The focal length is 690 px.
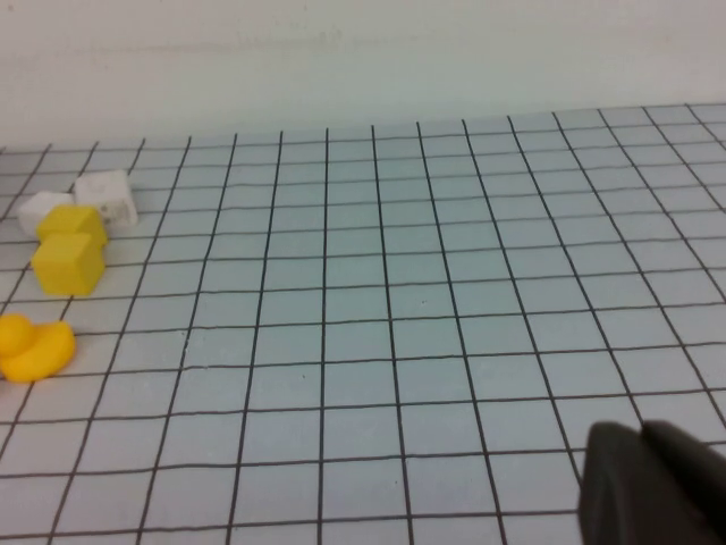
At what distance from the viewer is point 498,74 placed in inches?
28.21

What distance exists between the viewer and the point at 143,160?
680mm

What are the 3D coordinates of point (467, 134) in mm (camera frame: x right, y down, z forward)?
(111, -158, 714)

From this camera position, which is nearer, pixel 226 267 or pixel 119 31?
pixel 226 267

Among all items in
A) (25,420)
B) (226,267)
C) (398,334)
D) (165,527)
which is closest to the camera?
(165,527)

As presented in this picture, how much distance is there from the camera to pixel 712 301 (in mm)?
510

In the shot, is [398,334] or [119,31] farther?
[119,31]

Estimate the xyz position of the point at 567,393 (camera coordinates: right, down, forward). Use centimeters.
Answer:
(13.2, 6.8, 44.2)

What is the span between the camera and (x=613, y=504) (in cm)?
9.6

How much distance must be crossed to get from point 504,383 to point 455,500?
96 millimetres

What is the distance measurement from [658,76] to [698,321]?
353mm

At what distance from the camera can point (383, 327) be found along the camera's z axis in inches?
19.29

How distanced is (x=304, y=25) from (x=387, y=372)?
384mm

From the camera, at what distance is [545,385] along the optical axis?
0.447 metres

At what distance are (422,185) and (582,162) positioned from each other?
6.30 inches

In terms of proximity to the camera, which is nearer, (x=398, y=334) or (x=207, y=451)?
(x=207, y=451)

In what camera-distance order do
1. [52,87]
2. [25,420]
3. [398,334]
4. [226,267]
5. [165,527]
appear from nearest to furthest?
[165,527], [25,420], [398,334], [226,267], [52,87]

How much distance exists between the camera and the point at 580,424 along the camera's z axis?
0.422 m

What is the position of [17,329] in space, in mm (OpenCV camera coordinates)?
(-220, 27, 444)

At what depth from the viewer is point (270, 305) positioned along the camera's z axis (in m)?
0.510

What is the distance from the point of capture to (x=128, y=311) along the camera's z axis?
1.667ft

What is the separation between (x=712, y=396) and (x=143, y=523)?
35.0 centimetres

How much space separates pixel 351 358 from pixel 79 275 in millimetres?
213
